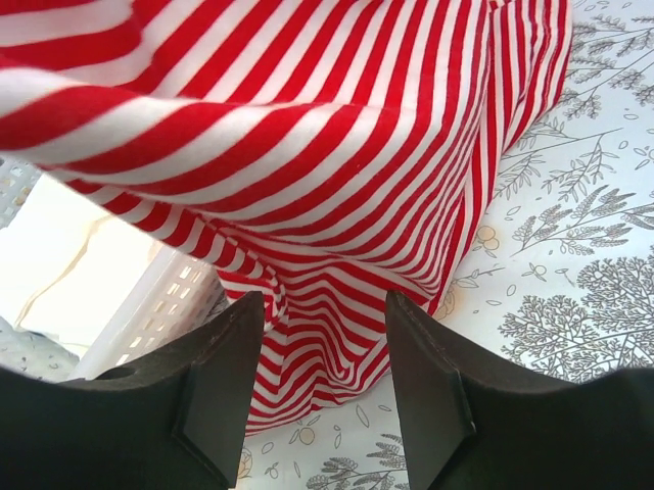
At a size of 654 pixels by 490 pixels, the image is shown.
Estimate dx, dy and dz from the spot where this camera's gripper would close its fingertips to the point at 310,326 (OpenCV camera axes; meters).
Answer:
(-0.006, 0.015, 0.032)

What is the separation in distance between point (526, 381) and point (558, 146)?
231 mm

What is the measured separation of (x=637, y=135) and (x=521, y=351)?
0.15 meters

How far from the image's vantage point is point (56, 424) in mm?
42

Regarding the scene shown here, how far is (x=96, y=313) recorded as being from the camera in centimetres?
21.1

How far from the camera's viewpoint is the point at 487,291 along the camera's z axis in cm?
23.2

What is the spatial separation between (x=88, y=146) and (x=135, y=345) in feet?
0.44

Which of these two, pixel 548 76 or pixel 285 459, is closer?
pixel 285 459

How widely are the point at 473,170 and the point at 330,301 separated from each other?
112mm

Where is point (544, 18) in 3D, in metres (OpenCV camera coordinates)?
(0.141, -0.150, 0.257)

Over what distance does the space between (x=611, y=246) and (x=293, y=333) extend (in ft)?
0.60

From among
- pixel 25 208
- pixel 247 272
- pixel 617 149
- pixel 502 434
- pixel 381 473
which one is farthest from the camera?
pixel 25 208

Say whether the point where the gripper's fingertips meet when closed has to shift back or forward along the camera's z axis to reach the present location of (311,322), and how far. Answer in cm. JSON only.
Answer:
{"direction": "forward", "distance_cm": 3.0}

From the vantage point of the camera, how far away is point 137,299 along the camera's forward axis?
17.2cm

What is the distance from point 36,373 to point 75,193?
5.59 inches

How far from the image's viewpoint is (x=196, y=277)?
216mm

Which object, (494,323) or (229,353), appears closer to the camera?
(229,353)

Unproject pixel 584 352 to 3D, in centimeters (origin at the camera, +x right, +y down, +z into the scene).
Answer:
(13.4, 5.4, 20.7)

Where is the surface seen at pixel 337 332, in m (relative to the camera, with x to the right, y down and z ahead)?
(0.005, 0.039, 0.187)

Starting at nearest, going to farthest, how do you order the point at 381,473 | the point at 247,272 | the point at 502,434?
the point at 502,434, the point at 247,272, the point at 381,473

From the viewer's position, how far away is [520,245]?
236mm

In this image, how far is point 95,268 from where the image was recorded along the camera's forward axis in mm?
234

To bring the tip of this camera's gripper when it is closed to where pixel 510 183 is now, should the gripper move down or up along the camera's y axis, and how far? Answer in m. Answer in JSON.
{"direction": "up", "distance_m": 0.061}

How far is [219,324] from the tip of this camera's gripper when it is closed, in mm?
50

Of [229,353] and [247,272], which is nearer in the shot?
[229,353]

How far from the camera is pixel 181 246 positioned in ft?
0.39

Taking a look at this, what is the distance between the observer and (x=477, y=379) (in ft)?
0.23
